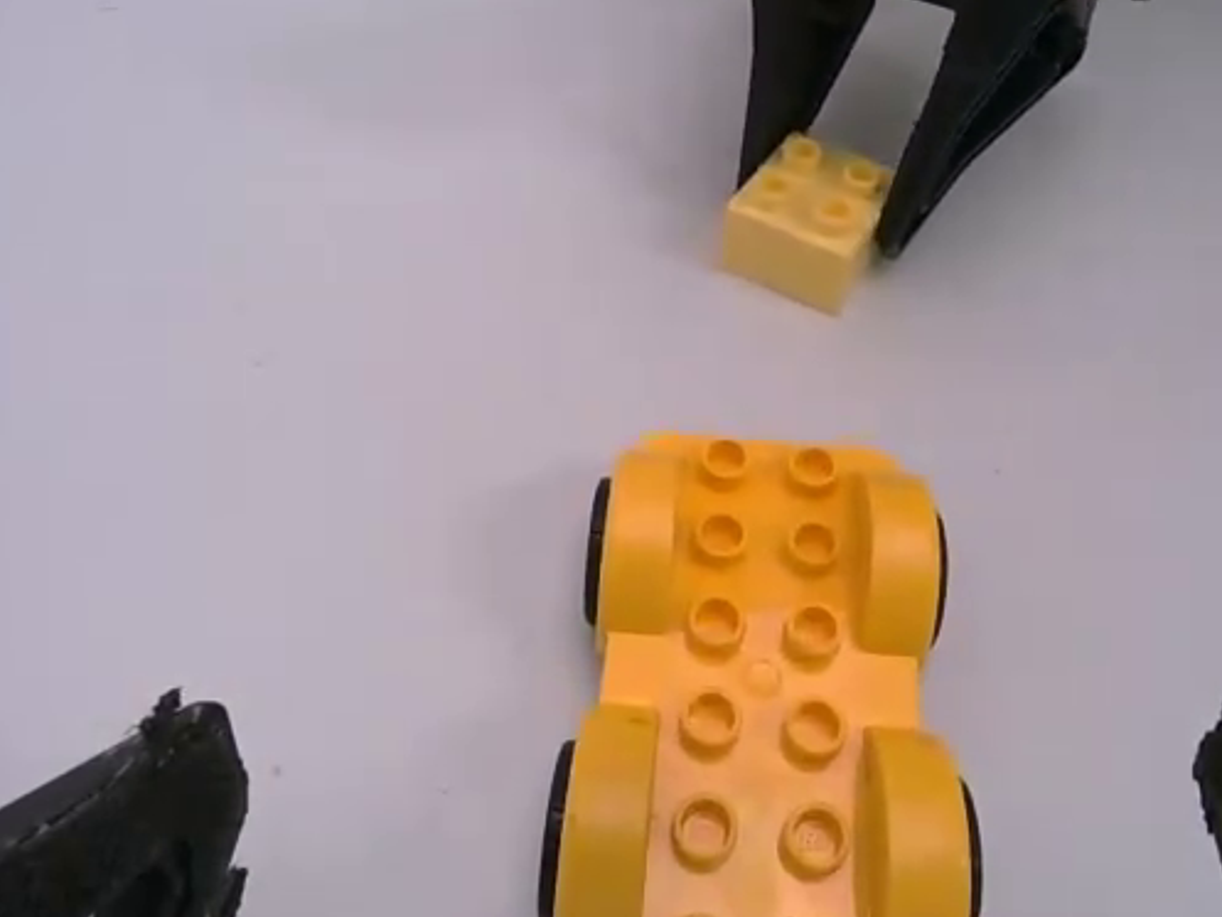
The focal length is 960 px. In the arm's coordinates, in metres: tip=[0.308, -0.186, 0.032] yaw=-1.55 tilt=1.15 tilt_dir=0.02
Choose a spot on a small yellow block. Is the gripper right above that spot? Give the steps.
Small yellow block: at (802, 222)
Spot straight below the gripper: (703, 886)
Error right in the picture ≈ 0.023 m
Error up in the picture ≈ 0.142 m
Picture right, in the arm's axes = (cos(yaw), sin(yaw)) = (cos(-1.55), sin(-1.55)) = (0.021, -1.000)
Picture up, in the arm's axes = (-sin(yaw), cos(yaw)) = (1.000, 0.021)
Move = error right × picture right + error up × picture up = 0.023 × (0.021, -1.000) + 0.142 × (1.000, 0.021) = (0.142, -0.020) m
Goal = tip + move = (0.308, -0.186) + (0.142, -0.020) = (0.450, -0.206) m
Distance to move = √(0.142² + (-0.020)²) = 0.143 m
Lined up (within 0.02 m)? 0.143 ≥ 0.02, so no
